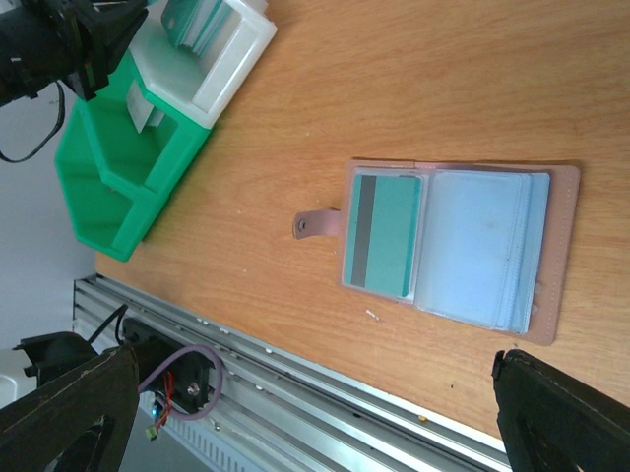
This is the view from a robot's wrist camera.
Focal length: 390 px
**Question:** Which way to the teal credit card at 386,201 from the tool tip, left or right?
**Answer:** right

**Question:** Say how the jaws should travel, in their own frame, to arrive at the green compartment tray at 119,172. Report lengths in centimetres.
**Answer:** left: 21.9 centimeters; down: 5.4 centimeters; forward: 34.3 centimeters

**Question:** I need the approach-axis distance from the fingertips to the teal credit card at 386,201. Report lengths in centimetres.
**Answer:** approximately 19.5 centimeters

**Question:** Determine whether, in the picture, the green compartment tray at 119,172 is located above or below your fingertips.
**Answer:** above

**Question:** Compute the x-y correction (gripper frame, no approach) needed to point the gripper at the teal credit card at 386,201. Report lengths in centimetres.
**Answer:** right: 5.2 centimeters; down: 3.0 centimeters

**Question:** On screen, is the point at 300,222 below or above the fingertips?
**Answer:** above

